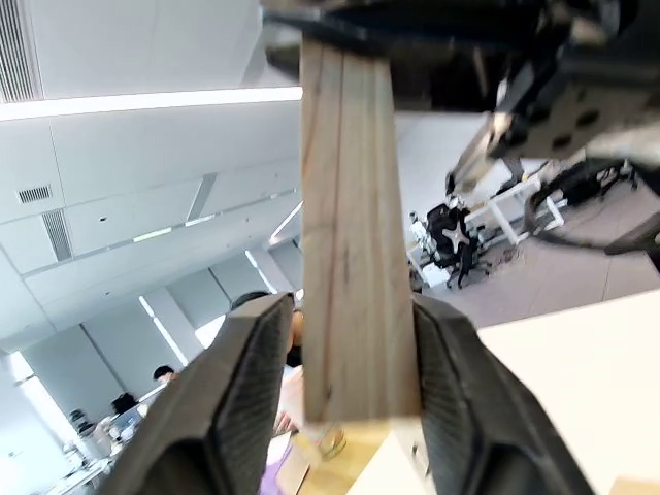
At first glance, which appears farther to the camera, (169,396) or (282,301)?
(282,301)

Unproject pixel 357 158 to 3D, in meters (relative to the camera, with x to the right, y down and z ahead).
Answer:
(0.006, -0.038, 0.103)

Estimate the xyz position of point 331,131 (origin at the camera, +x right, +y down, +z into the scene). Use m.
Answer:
(-0.003, -0.047, 0.104)

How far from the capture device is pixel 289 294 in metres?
0.098

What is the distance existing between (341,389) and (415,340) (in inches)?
0.92

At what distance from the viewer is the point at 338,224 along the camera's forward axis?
0.322ft

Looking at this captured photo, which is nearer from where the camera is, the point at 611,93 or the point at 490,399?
the point at 490,399

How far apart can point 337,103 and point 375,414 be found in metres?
0.097

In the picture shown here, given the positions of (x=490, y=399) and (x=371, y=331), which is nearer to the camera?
(x=490, y=399)

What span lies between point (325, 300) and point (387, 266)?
0.020 metres

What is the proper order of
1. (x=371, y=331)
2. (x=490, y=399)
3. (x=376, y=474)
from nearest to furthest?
1. (x=490, y=399)
2. (x=371, y=331)
3. (x=376, y=474)

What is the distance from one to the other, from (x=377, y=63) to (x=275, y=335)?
9.8cm

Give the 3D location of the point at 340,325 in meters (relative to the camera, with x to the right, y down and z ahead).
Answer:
(0.000, 0.014, 0.085)

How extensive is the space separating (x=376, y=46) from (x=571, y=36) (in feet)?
0.210

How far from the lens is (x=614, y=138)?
0.404ft

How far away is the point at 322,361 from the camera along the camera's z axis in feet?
0.277

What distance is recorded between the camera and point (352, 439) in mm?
652

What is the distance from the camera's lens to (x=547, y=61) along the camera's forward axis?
106 mm

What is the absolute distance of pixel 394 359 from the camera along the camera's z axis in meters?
0.082

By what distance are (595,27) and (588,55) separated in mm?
11

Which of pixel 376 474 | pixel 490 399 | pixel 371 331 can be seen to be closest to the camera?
pixel 490 399

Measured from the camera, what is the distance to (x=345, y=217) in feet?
0.324

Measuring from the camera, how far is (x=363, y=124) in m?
0.104
